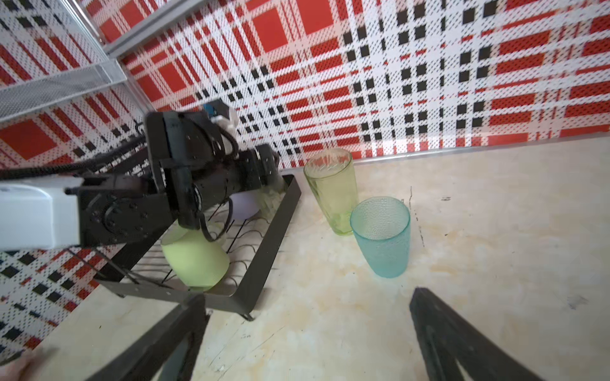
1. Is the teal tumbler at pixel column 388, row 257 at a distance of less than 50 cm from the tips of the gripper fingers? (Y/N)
Y
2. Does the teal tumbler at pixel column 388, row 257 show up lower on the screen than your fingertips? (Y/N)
N
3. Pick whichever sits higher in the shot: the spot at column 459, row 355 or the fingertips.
the fingertips
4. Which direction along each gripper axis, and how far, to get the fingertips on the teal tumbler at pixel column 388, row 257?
10.6 cm right, 11.6 cm down, 15.3 cm forward
